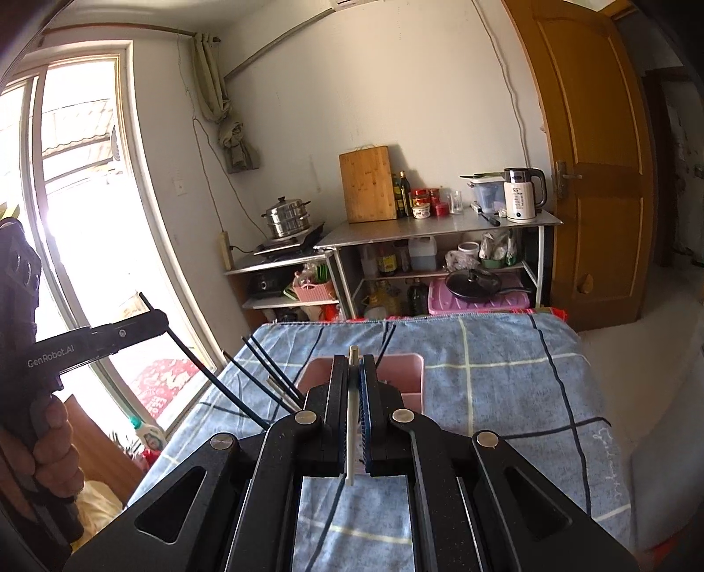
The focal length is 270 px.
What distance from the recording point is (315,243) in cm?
149.0

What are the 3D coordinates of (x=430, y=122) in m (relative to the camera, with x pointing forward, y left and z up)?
(1.270, -0.454, 0.986)

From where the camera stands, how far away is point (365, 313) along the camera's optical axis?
1654 mm

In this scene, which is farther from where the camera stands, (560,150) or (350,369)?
(560,150)

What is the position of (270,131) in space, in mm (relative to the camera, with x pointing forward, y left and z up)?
(1523, 535, 1102)

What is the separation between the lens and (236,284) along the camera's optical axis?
5.382ft

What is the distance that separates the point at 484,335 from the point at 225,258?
1.49 meters

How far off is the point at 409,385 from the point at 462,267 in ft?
4.12

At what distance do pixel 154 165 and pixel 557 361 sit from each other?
1769 mm

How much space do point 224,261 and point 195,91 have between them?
118.7cm

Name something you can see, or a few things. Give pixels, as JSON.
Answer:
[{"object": "white chopstick", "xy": [351, 423]}, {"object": "window", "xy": [75, 207]}]

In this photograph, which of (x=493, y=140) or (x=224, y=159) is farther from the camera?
(x=224, y=159)

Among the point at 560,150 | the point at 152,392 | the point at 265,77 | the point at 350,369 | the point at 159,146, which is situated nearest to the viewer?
the point at 350,369

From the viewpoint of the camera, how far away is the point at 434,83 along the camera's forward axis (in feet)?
3.73

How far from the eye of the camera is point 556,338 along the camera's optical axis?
41.5cm

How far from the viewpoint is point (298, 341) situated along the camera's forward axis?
64.6 cm

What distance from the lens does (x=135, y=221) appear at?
1151 mm

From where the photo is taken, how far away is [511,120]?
1098mm
